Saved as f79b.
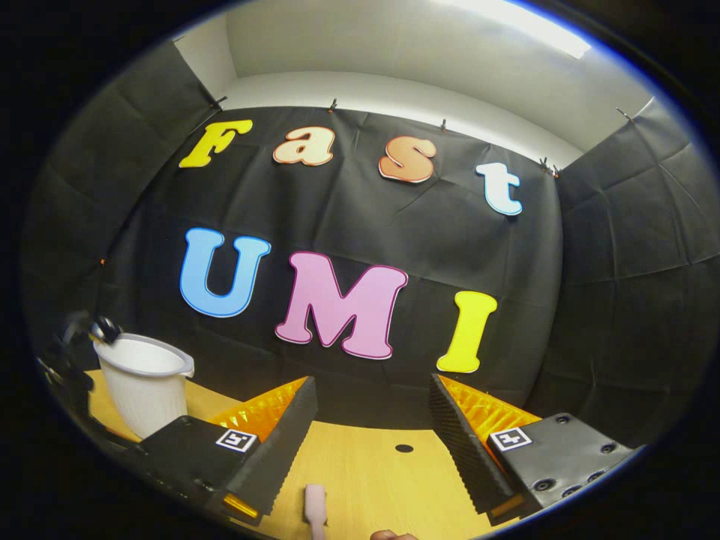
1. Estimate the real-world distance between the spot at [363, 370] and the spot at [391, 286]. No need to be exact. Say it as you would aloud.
twenty-nine centimetres
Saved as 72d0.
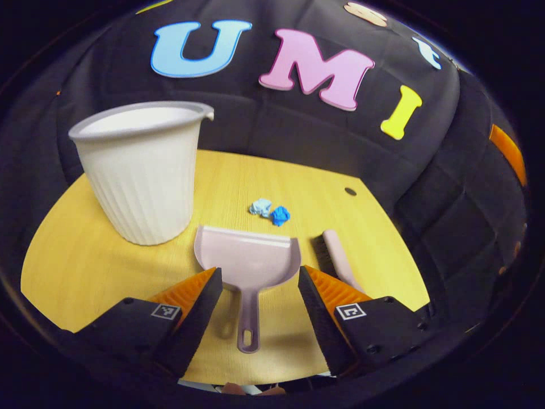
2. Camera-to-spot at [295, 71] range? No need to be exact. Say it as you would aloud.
forty centimetres
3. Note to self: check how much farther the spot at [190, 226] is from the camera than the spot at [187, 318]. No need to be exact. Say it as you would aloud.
twenty-nine centimetres
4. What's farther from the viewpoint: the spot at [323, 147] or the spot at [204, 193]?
the spot at [323, 147]
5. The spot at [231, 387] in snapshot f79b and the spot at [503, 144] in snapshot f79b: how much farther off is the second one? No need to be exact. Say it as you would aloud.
thirty-two centimetres
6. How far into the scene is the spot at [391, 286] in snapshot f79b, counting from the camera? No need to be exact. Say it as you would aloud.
sixty-eight centimetres
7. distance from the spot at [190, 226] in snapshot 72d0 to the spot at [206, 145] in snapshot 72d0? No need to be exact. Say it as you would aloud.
thirty-four centimetres
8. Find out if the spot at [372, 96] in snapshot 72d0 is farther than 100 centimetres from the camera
no
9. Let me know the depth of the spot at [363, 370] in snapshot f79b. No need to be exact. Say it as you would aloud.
sixty-four centimetres
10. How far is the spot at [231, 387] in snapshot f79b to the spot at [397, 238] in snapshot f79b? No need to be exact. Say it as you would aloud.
seventy-six centimetres
